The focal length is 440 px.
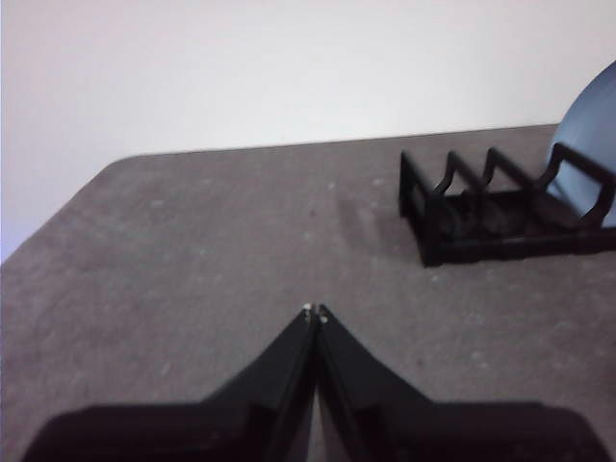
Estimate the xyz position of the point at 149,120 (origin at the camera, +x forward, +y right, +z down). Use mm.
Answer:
(757, -286, -192)

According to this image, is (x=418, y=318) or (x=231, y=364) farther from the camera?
(x=418, y=318)

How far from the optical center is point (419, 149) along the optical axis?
28.02 inches

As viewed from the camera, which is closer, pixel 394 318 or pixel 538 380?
pixel 538 380

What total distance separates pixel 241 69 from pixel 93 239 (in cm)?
37.3

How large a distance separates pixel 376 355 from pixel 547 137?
1.879ft

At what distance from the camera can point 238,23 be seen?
69.3 cm

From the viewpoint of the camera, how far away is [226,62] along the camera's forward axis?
0.718 metres

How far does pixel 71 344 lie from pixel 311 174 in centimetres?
39.0

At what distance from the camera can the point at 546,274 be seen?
1.307 feet

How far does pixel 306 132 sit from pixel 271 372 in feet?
2.353

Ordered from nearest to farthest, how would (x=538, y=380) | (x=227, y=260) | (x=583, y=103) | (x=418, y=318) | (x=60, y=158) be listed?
(x=538, y=380) → (x=418, y=318) → (x=227, y=260) → (x=583, y=103) → (x=60, y=158)

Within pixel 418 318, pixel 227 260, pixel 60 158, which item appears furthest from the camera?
pixel 60 158

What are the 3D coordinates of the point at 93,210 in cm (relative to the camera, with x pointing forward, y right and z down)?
(58.7, -29.6, -2.9)

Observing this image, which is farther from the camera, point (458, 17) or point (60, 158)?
point (60, 158)

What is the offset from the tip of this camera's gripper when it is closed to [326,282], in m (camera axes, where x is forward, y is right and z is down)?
(0.277, 0.011, 0.021)

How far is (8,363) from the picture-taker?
344mm

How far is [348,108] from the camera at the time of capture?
75.9cm

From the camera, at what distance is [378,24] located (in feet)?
2.293

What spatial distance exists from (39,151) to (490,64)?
0.789 m

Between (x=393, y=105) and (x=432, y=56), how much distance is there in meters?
0.098

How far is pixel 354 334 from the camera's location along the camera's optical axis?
1.140 ft

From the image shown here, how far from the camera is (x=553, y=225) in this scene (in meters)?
0.440

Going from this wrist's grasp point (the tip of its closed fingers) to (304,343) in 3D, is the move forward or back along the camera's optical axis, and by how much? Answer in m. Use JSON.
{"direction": "back", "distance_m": 0.028}

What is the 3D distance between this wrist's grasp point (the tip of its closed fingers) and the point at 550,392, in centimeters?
23.3

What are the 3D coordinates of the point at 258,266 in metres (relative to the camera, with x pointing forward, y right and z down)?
(0.442, -0.058, 0.035)

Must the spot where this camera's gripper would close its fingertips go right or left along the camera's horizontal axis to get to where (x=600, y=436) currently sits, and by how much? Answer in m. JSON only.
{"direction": "right", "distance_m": 0.168}
